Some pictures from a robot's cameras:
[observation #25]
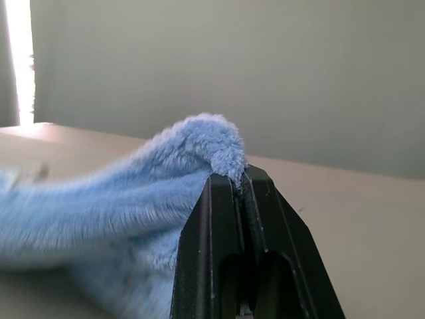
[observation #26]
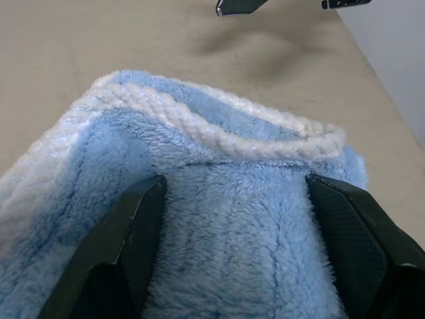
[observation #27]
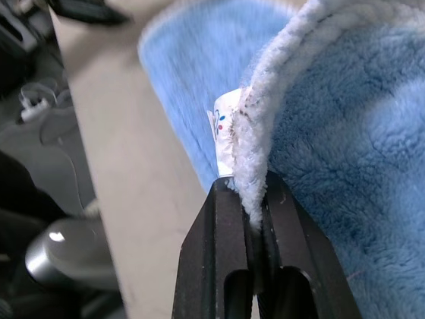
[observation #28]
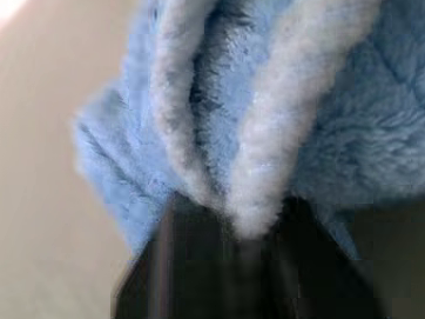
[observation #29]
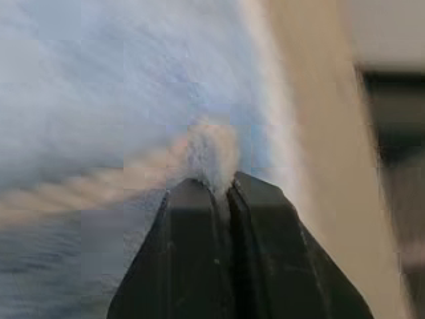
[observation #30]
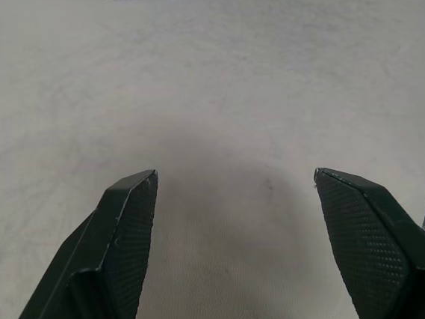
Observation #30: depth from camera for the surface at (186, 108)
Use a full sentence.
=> As far as I can tell, the surface at (186, 108) is 17.0 centimeters from the camera.
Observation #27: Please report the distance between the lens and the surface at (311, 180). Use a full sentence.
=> The camera sees the surface at (311, 180) at a depth of 9.1 centimeters.
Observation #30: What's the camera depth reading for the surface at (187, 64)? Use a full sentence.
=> In camera coordinates, the surface at (187, 64) has a depth of 19.4 centimeters.
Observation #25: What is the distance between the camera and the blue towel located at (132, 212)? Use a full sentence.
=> The estimated depth of the blue towel located at (132, 212) from the camera is 10.8 centimeters.
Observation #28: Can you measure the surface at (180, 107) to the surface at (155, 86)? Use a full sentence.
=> Measured in 3D, the distance from the surface at (180, 107) to the surface at (155, 86) is 0.6 centimeters.
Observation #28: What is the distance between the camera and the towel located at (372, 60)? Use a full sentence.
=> The towel located at (372, 60) sits 7.0 centimeters from the camera.
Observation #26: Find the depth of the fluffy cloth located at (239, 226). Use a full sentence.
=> As far as I can tell, the fluffy cloth located at (239, 226) is 8.2 centimeters from the camera.
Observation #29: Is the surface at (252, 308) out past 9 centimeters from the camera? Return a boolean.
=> false
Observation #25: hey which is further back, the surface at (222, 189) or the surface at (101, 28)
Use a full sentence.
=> Of the surface at (222, 189) and the surface at (101, 28), the more distant from the viewpoint is the surface at (101, 28).
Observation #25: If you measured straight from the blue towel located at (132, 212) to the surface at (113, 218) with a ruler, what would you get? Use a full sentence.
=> The straight-line distance between the blue towel located at (132, 212) and the surface at (113, 218) is 1.0 centimeters.
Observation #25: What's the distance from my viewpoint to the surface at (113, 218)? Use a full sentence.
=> The image puts the surface at (113, 218) at a depth of 10.9 centimeters.
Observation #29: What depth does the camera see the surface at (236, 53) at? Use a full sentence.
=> The surface at (236, 53) appears at a camera distance of 15.5 centimeters.
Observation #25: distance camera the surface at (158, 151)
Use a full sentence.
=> As far as I can tell, the surface at (158, 151) is 11.1 centimeters from the camera.
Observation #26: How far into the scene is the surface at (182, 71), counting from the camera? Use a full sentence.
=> The depth of the surface at (182, 71) is 18.2 centimeters.
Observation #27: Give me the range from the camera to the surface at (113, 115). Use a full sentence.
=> The camera is separated from the surface at (113, 115) by 24.0 centimeters.
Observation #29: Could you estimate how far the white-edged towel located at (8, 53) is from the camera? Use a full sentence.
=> Along the camera's viewing axis, the white-edged towel located at (8, 53) is 14.3 centimeters out.
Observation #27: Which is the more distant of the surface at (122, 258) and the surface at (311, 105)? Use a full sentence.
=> In terms of distance to the camera, between the surface at (122, 258) and the surface at (311, 105) the larger belongs to the surface at (122, 258).
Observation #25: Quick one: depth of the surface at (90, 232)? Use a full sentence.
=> In camera coordinates, the surface at (90, 232) has a depth of 11.3 centimeters.
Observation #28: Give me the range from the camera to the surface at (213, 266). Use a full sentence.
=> The camera is separated from the surface at (213, 266) by 6.4 centimeters.
